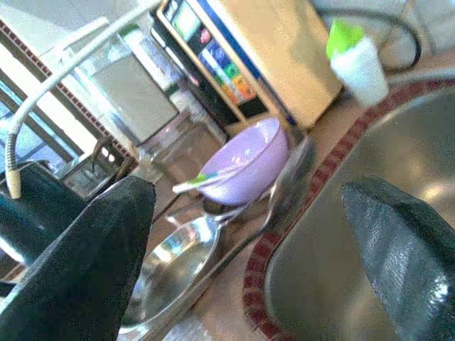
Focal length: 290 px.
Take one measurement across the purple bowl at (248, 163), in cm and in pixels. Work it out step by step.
True span ≈ 12.4 cm
Edges: (209, 198), (283, 133)
Span in pixels = √((283 - 209)² + (198 - 133)²) = 98 px
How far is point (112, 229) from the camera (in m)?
0.07
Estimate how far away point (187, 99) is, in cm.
55.7
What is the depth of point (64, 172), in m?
0.66
